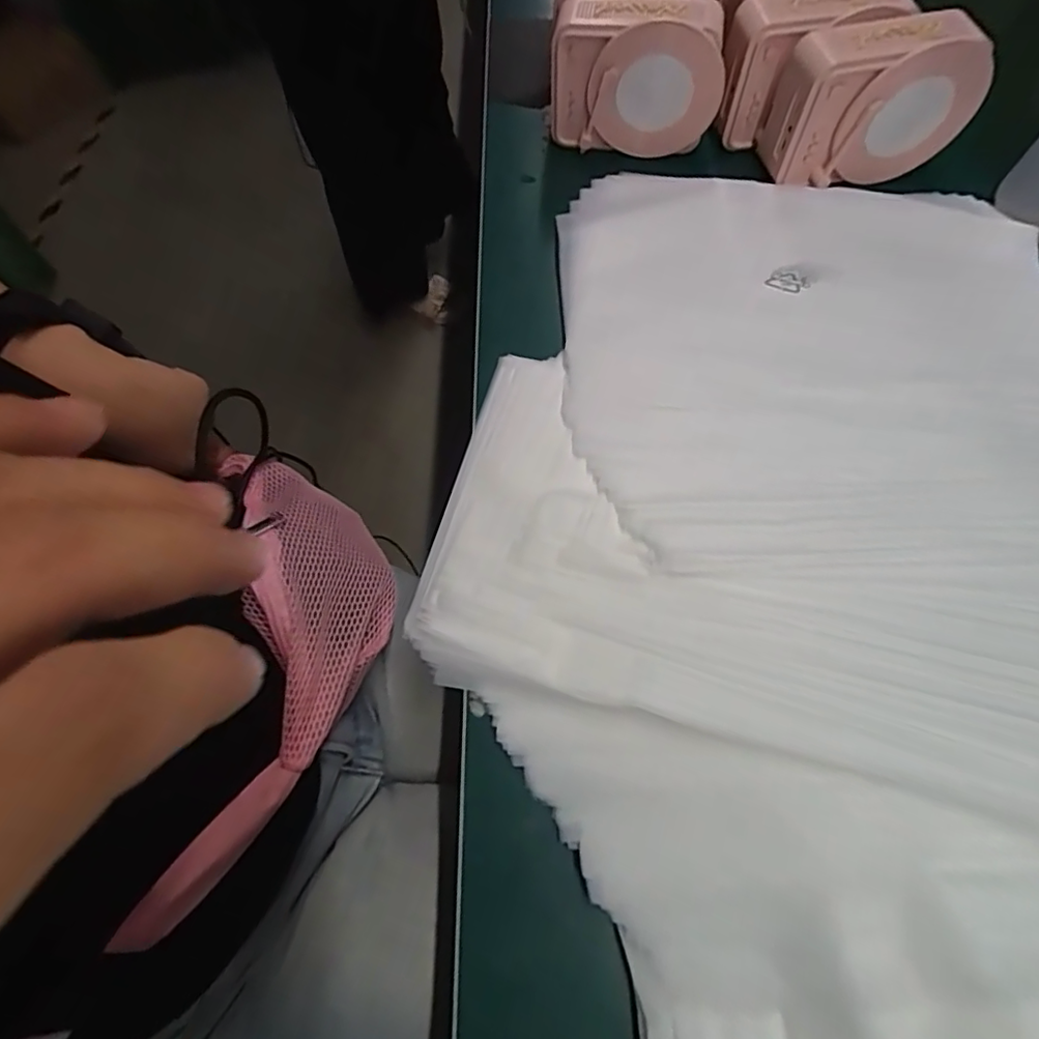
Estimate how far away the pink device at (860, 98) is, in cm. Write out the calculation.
Endpoints: (762, 124), (990, 87)
True span ≈ 17.7 cm
Span in the image = √((990 - 762)² + (124 - 87)²) = 231 px
Focal length ≈ 590 px
Depth = focal length · true span / span in the image = 590 · 17.7 / 231 = 45.2 cm
